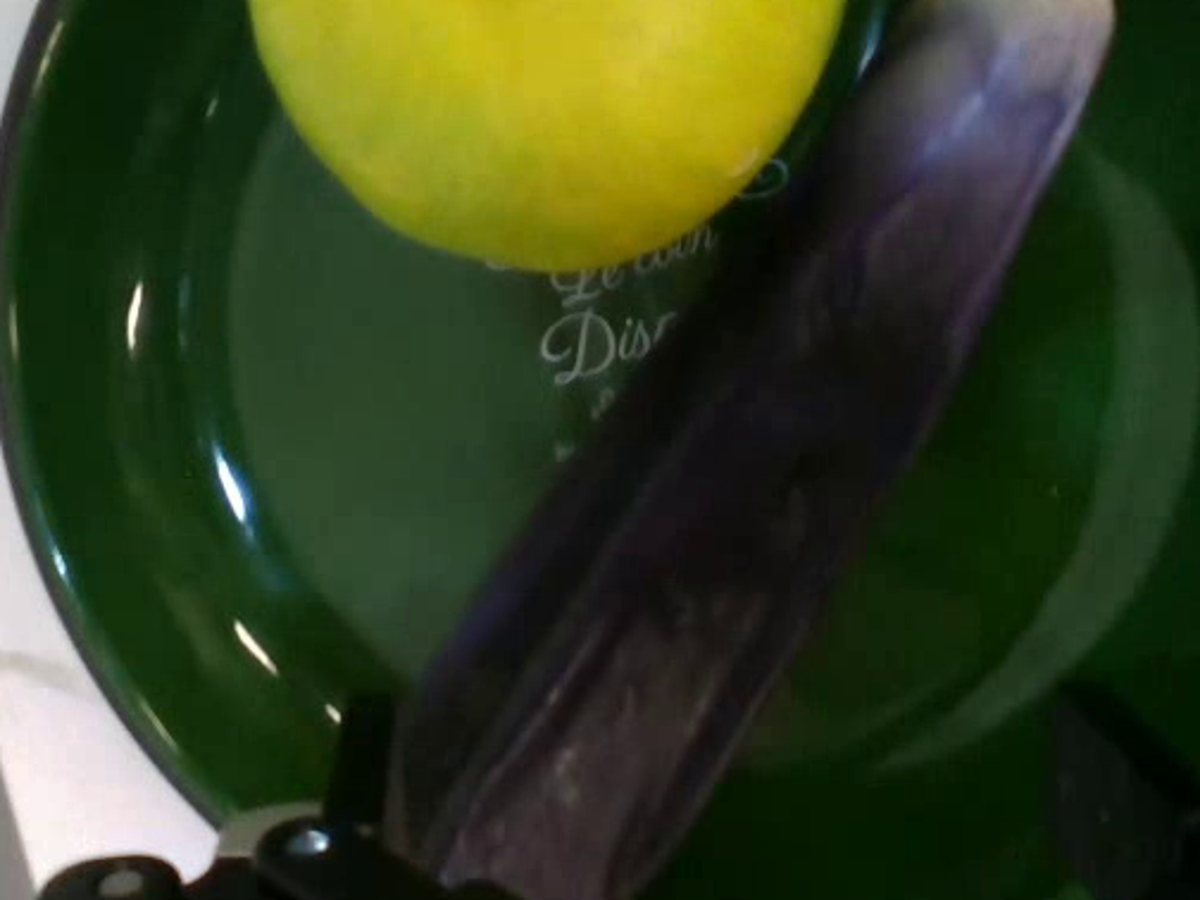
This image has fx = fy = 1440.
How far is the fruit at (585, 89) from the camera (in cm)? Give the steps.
Real size ~ 7.1 cm
Endpoints: (277, 89), (810, 89)
Size in the image = 810 - 277 = 533 px
Distance = focal length * real size / size in the image = 1440 * 7.1 / 533 = 19.2 cm
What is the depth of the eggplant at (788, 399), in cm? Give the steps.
Real size ~ 3.9 cm
Endpoints: (679, 331), (903, 471)
Size in the image = sqrt((903 - 679)**2 + (471 - 331)**2) = 264 px
Distance = focal length * real size / size in the image = 1440 * 3.9 / 264 = 21.3 cm
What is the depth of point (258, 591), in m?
0.28
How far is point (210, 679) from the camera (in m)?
0.27
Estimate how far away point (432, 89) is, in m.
0.18
